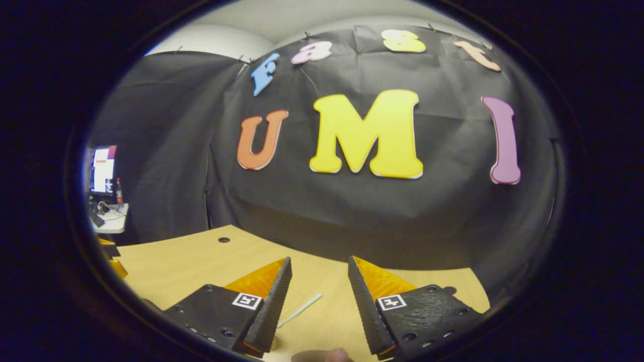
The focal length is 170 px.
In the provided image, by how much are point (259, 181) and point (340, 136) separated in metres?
0.390

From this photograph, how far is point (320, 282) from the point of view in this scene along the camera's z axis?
382 millimetres

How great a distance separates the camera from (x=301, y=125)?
1.889 ft

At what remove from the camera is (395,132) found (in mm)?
421

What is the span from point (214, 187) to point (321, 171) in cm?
74.8

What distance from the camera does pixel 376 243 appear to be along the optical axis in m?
0.445

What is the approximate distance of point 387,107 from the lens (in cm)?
43.0

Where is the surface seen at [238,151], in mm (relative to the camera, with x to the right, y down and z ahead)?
(-448, -204, 756)

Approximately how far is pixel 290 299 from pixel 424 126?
64.8 centimetres

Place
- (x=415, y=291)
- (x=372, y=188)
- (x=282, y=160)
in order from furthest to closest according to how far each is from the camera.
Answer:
(x=282, y=160), (x=372, y=188), (x=415, y=291)

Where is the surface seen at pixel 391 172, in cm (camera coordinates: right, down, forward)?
(19.0, -4.1, 42.3)

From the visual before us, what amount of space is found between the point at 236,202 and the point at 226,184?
0.535 feet

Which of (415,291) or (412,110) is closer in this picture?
(415,291)

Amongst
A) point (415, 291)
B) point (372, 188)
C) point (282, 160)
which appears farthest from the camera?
point (282, 160)

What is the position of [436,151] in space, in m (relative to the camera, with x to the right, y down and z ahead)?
(0.319, -0.107, 0.362)

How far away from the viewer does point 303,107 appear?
58.2 cm

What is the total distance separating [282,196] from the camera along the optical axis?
1.906ft

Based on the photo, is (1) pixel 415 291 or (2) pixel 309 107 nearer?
(1) pixel 415 291

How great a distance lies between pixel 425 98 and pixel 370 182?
1.232 ft

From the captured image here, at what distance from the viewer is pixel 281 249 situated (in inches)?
22.41

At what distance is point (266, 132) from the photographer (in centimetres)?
66.4

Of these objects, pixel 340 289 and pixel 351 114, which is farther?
pixel 351 114

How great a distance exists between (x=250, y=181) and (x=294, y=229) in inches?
12.38
